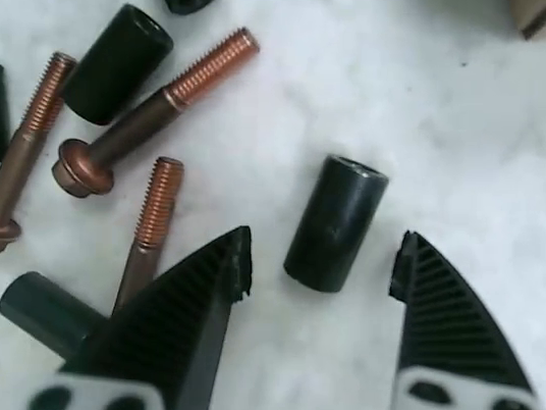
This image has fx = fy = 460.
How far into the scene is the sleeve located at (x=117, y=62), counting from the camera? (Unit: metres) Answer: 0.130 metres
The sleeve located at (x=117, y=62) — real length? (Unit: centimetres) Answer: 3.5 centimetres
